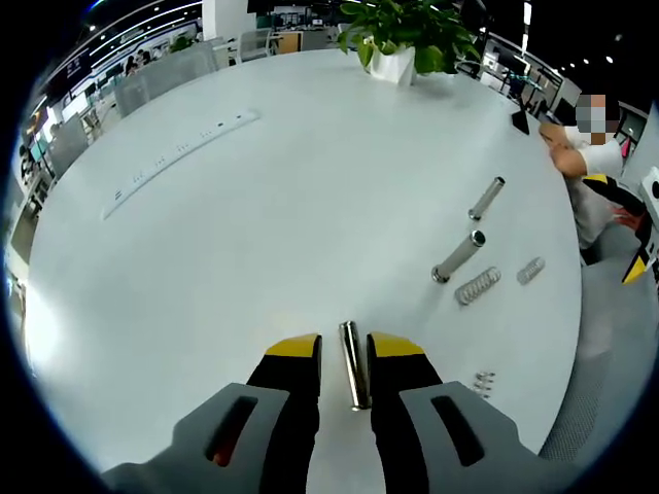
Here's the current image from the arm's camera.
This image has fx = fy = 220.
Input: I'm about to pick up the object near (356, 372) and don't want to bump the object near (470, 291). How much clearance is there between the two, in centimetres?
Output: 8.5 cm
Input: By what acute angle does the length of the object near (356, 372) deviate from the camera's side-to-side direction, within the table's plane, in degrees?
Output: 82°
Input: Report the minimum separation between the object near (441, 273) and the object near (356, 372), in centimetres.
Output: 7.3 cm
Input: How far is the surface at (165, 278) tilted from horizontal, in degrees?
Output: 0°
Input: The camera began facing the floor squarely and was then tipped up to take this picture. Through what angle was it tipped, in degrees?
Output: 31°
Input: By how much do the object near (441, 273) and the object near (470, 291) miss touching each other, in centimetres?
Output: 1.1 cm
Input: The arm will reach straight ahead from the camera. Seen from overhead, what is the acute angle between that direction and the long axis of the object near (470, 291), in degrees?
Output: 66°
